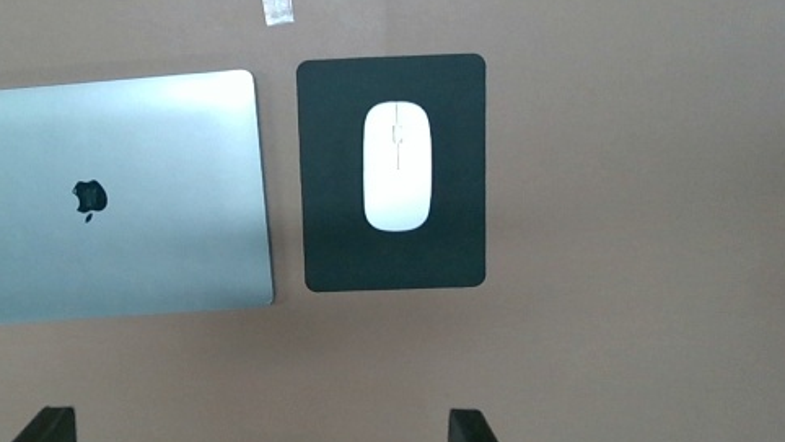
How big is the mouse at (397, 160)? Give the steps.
Real size ≈ 11.4 cm
Edge pixels: (397, 101), (397, 230)
Size in the image = 230 − 101 = 129 px
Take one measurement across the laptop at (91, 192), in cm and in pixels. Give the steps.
Real size ≈ 20.8 cm
Edge pixels: (83, 84), (102, 315)
Size in the image = √((102 − 83)² + (315 − 84)²) = 232 px
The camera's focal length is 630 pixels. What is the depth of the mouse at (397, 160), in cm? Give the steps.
Depth = focal length × real size ÷ size in the image = 630 × 11.4 ÷ 129 = 55.7 cm
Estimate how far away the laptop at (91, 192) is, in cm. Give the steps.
Depth = focal length × real size ÷ size in the image = 630 × 20.8 ÷ 232 = 56.5 cm
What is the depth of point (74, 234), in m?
0.563
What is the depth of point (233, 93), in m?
0.541
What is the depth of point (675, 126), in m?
0.546
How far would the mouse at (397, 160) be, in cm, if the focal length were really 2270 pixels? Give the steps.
Depth = focal length × real size ÷ size in the image = 2270 × 11.4 ÷ 129 = 200.6 cm
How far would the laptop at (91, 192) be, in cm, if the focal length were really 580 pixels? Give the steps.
Depth = focal length × real size ÷ size in the image = 580 × 20.8 ÷ 232 = 52.0 cm
